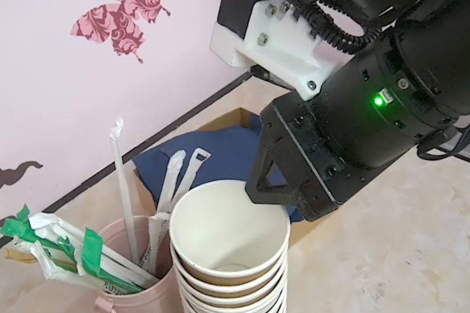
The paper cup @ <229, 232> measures 9.1 centimetres across.
